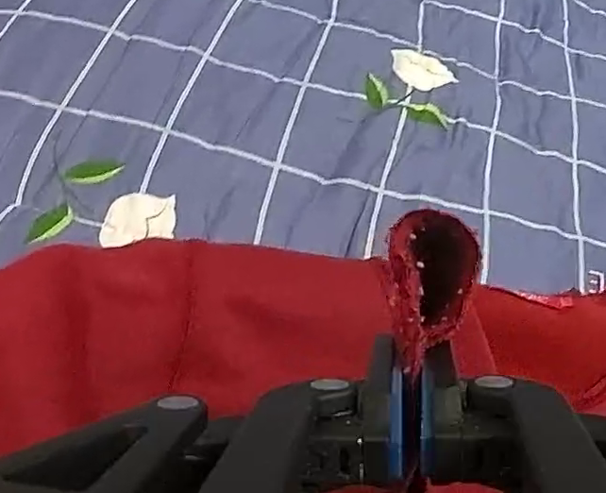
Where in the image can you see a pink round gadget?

No pink round gadget visible

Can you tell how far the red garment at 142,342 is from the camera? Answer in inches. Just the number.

12.2

